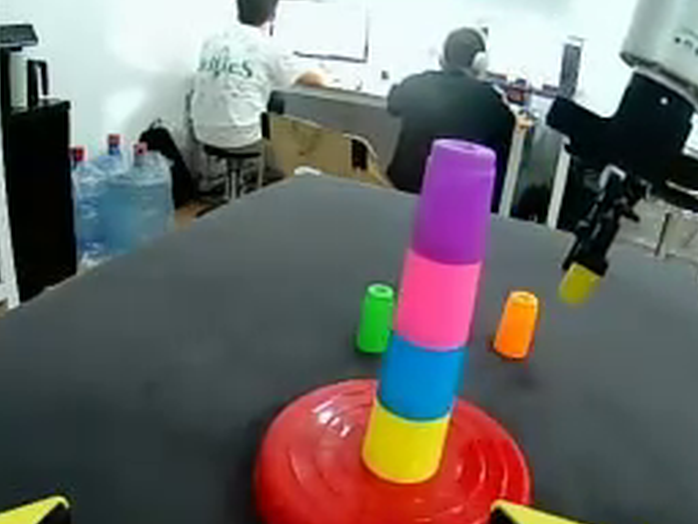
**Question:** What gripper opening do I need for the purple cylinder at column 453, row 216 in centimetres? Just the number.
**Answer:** 3.1

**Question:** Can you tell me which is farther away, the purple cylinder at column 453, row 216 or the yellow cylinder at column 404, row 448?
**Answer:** yellow cylinder

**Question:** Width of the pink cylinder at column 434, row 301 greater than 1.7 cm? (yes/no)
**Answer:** yes

